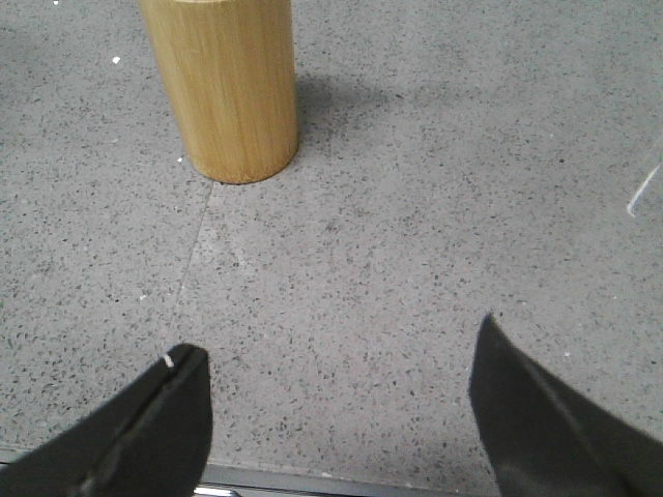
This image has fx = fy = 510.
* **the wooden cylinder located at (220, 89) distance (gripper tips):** 20.8 cm
